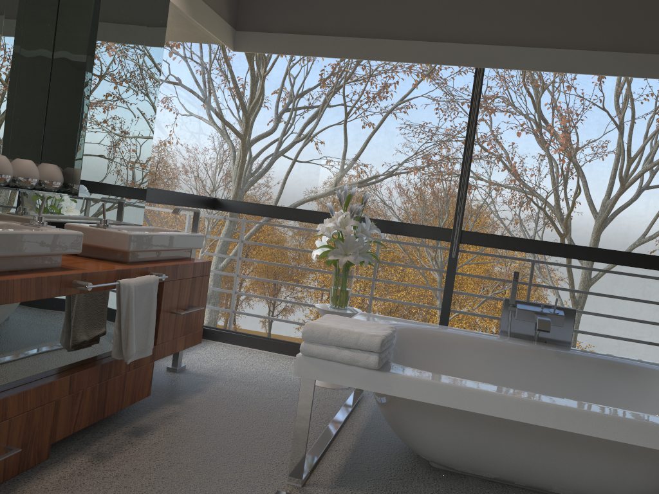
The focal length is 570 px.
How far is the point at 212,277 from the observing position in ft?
56.7

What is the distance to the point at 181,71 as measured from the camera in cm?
582

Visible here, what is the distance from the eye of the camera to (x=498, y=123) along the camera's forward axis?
5705 millimetres

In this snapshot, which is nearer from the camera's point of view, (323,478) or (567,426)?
(567,426)

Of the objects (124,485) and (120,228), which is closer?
(124,485)

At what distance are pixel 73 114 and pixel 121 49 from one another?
439 millimetres

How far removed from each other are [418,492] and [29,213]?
2.03 m

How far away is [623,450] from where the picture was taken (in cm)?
213

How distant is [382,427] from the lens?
296 cm

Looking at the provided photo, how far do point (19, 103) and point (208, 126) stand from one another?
12.4 feet

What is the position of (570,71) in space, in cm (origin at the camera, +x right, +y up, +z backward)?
(156, 110, -370)

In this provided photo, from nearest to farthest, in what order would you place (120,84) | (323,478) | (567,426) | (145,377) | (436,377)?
(567,426) < (436,377) < (323,478) < (145,377) < (120,84)

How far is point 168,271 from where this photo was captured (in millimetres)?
2820

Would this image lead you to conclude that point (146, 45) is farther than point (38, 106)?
Yes

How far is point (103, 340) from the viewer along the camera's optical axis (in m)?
2.46

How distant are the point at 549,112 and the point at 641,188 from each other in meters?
12.1

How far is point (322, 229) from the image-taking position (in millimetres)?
3489

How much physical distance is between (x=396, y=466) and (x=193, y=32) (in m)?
7.84

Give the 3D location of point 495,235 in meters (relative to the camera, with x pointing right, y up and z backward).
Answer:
(1.12, 0.04, -3.86)

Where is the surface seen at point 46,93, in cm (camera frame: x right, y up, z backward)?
(-139, 72, -280)

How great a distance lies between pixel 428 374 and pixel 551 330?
4.65 ft

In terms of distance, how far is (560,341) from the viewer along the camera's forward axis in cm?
325

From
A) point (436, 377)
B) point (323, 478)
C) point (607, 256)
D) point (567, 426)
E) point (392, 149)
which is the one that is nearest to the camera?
point (567, 426)
